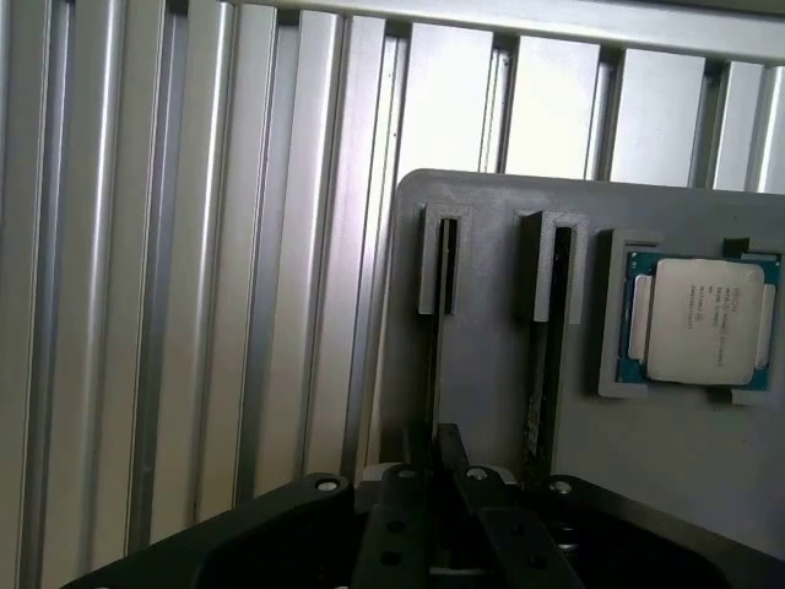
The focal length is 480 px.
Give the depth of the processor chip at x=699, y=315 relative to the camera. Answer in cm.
16.0 cm
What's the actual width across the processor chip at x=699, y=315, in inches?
2.0 in
